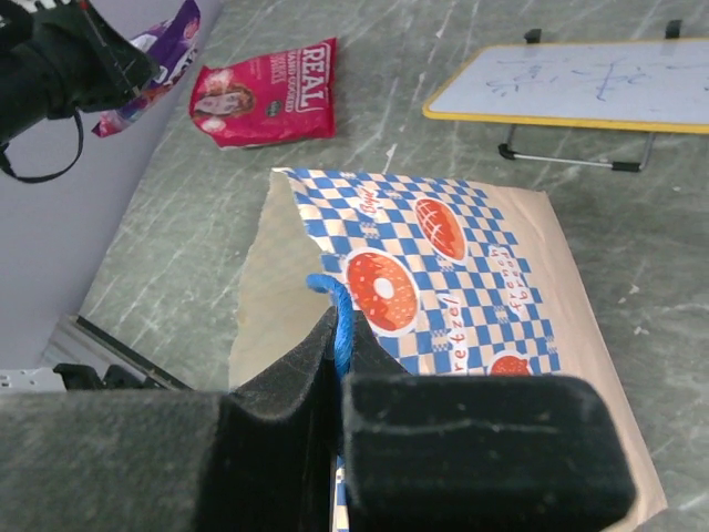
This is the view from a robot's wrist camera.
Prompt: Okay, how far behind point x=538, y=389 does point x=341, y=166 sit? Roughly is fine.
Response: About 595 millimeters.

Prompt: Guess how far point x=558, y=27 is from the lens. Roughly is fine.
Response: About 548 millimeters.

Prompt: I'm trying to tell which is farther from the camera, point x=680, y=511 or point x=140, y=330.
Response: Point x=140, y=330.

Prompt: What's the z-distance of point x=668, y=69 from the camera? Roughly is fine.
Response: About 404 millimeters.

Prompt: Need depth of point x=682, y=299 from the camera. Roughly is fine.
Response: About 414 millimeters.

